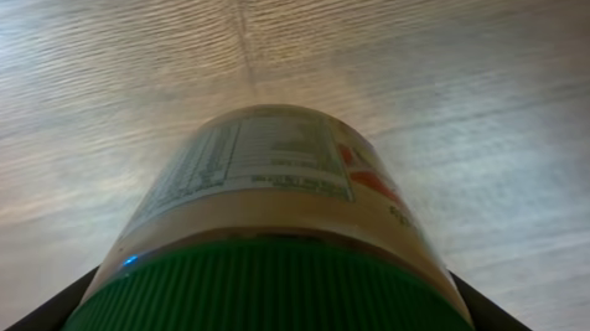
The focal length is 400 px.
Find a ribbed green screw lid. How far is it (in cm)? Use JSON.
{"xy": [258, 295], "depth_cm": 5.2}
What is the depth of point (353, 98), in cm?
20.8
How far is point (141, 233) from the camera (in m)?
0.068
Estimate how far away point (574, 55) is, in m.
0.205
